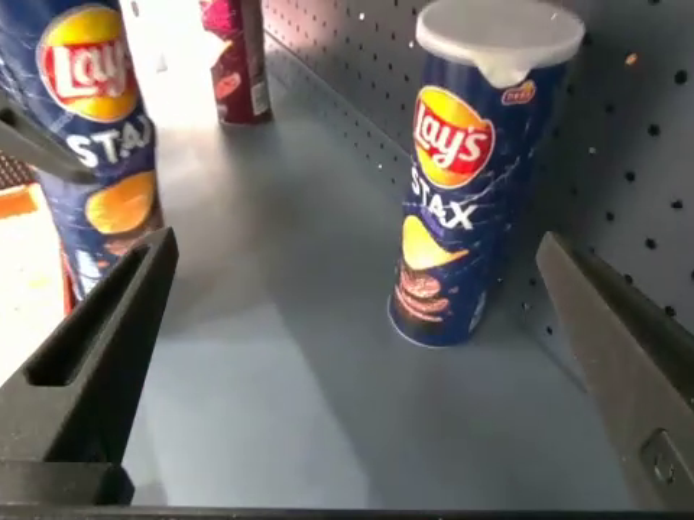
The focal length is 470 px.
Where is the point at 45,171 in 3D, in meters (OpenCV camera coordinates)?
(-0.153, -0.045, 0.232)

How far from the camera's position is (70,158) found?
22.7 cm

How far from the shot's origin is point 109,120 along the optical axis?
0.223 metres

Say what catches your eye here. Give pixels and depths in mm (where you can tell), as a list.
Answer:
- held can (97, 130): 223 mm
- standing can (467, 188)

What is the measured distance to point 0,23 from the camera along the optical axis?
184mm

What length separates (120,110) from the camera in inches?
8.83

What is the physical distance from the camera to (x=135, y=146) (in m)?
0.241

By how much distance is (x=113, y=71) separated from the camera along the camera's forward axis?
0.213 m

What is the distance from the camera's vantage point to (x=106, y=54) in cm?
20.6

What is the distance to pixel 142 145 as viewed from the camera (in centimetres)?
24.5
